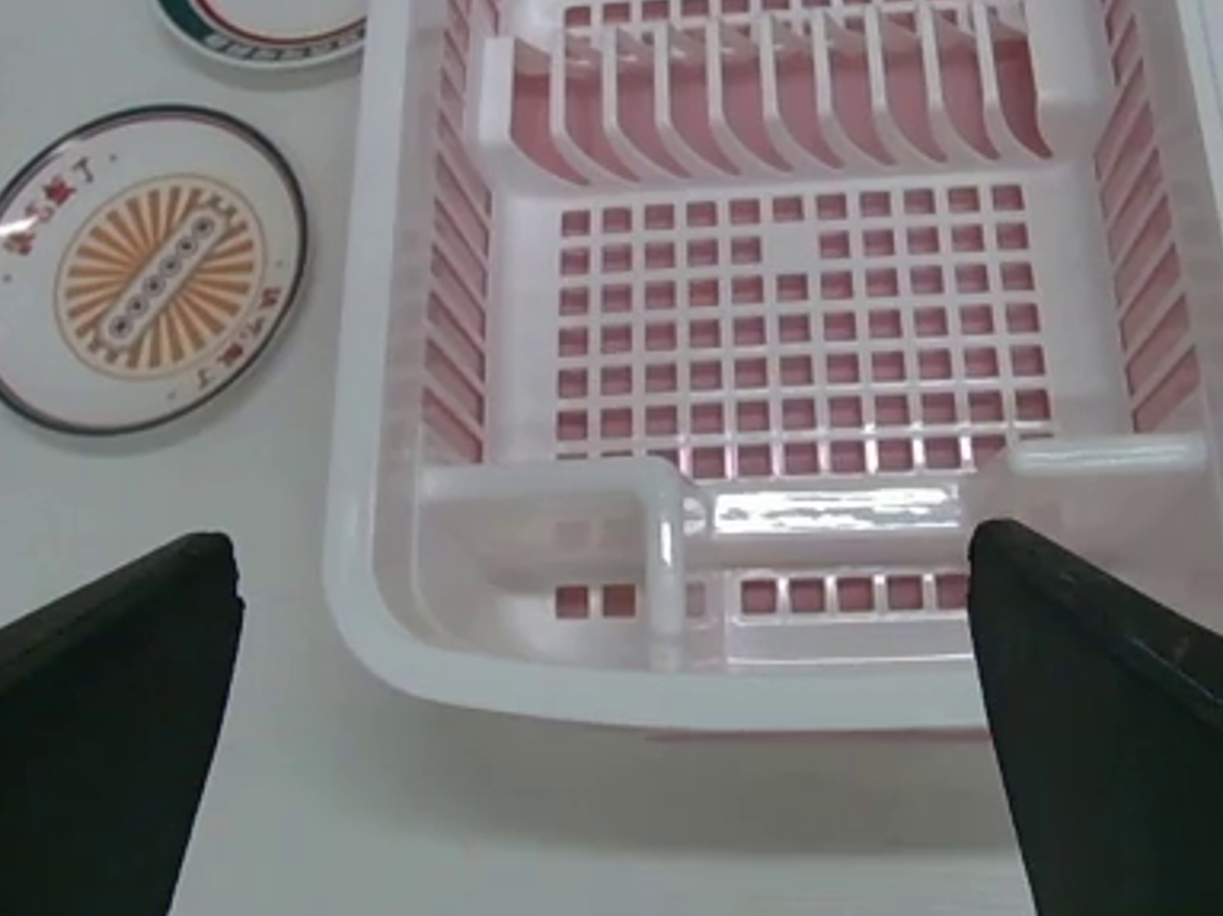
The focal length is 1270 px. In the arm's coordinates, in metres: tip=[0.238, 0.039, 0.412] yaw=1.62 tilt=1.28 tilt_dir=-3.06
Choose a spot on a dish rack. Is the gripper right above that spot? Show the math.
Dish rack: pixel (812, 218)
Going straight down, the gripper lands at: (756, 816)
Error right in the picture ≈ 0.039 m
Error up in the picture ≈ 0.257 m
Picture right, in the arm's axes = (cos(yaw), sin(yaw)) = (cos(1.62), sin(1.62)) = (-0.049, 0.999)
Picture up, in the arm's axes = (-sin(yaw), cos(yaw)) = (-0.999, -0.049)
Move = error right × picture right + error up × picture up = 0.039 × (-0.049, 0.999) + 0.257 × (-0.999, -0.049) = (-0.259, 0.026) m
New position = tip + move = (0.238, 0.039) + (-0.259, 0.026) = (-0.021, 0.065) m
Distance to move = √((-0.259)² + 0.026²) = 0.260 m
Lined up (within 0.02 m)? 0.260 ≥ 0.02, so no
